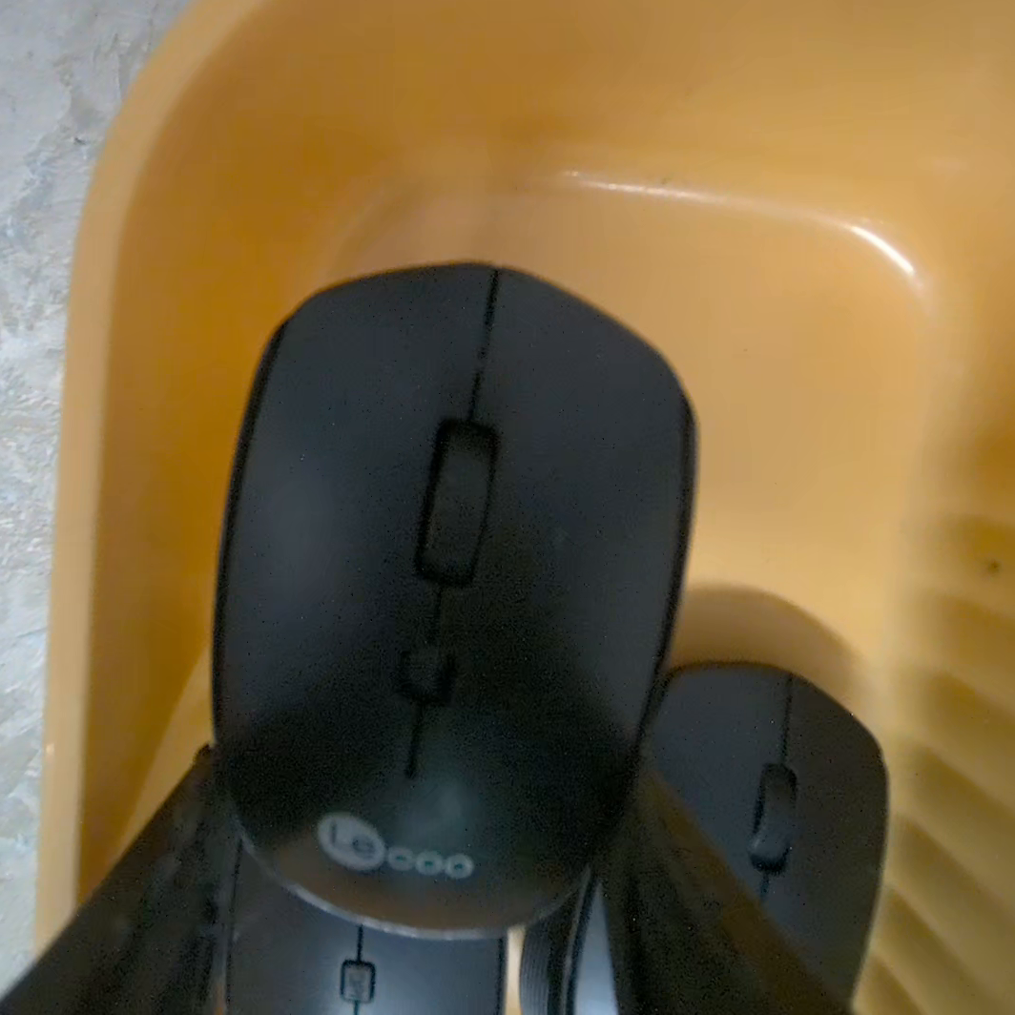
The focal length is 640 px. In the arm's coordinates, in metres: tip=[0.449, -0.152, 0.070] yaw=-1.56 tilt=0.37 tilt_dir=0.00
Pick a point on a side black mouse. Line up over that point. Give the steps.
Side black mouse: at (503, 472)
Where the gripper would land: (431, 789)
Gap right in the picture: about 0.009 m
Gap up in the picture: about 0.047 m
Picture right, in the arm's axes = (cos(yaw), sin(yaw)) = (cos(-1.56), sin(-1.56)) = (0.011, -1.000)
Picture up, in the arm's axes = (-sin(yaw), cos(yaw)) = (1.000, 0.011)
Move = gap right * picture right + gap up * picture up = 0.009 * (0.011, -1.000) + 0.047 * (1.000, 0.011) = (0.047, -0.008) m
New position = tip + move = (0.449, -0.152) + (0.047, -0.008) = (0.496, -0.160) m
Length of the move = sqrt(0.047^2 + (-0.008)^2) = 0.048 m
Lined up before moving (within 0.02 m)? 0.048 >= 0.02, so no
